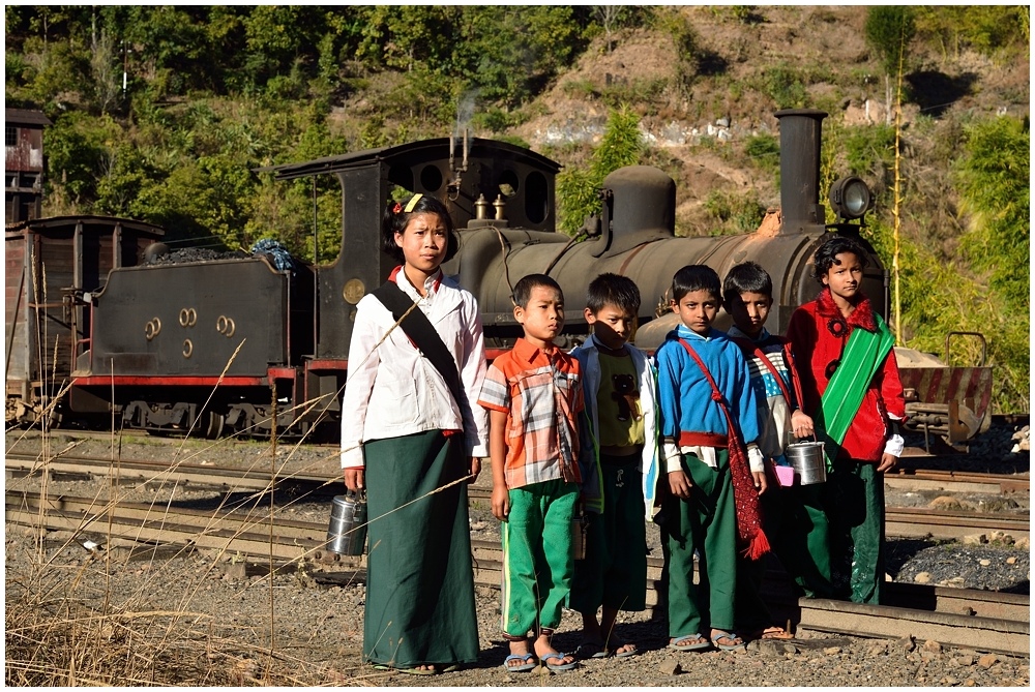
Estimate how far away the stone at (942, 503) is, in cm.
837.5
